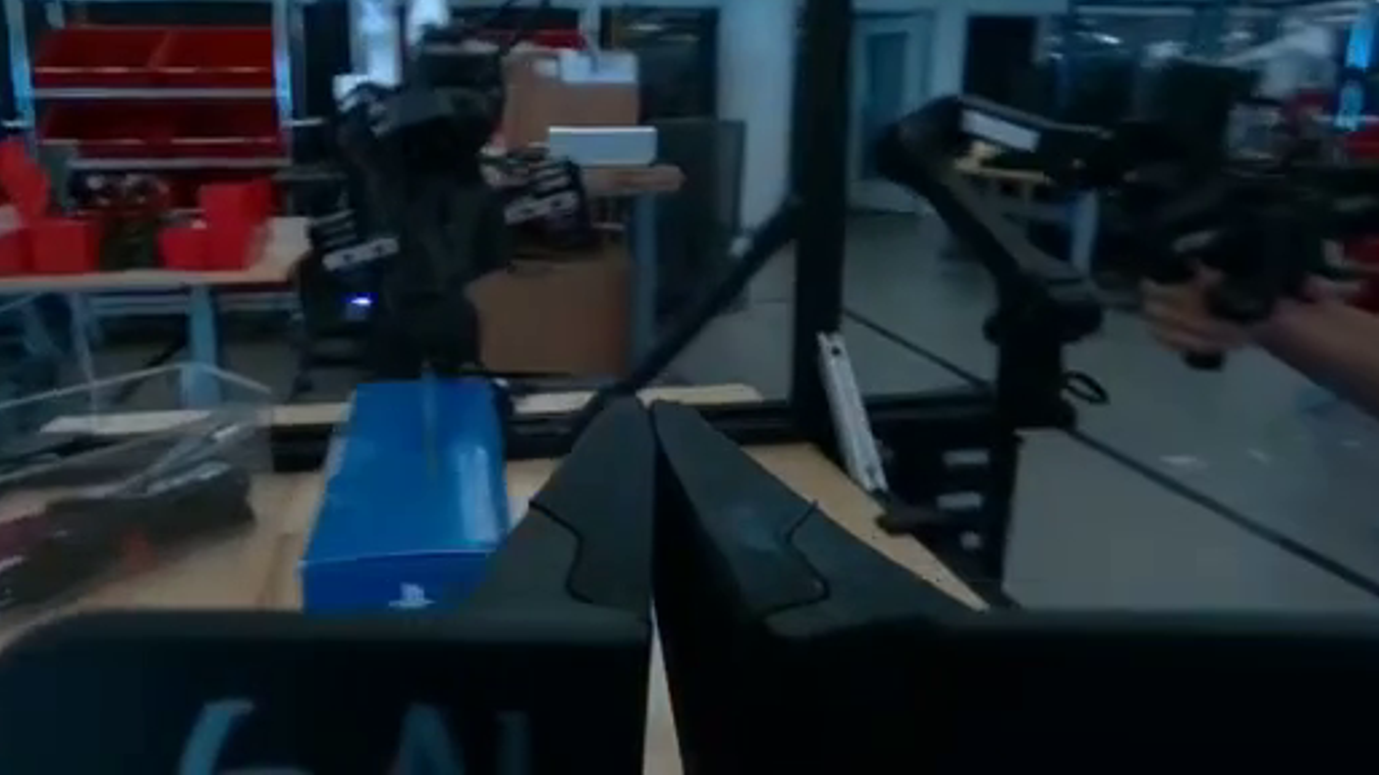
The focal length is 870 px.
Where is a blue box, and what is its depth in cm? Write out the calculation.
Position in the image: (414, 521)
Endpoints: (325, 498), (501, 490)
Size in the image = √((501 - 325)² + (498 - 490)²) = 176 px
Actual size ≈ 6.1 cm
Distance from the camera = focal length · actual size / size in the image = 870 · 6.1 / 176 = 30.2 cm
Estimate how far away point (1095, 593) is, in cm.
212.6
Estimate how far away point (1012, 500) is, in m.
0.89
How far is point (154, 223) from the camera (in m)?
2.22
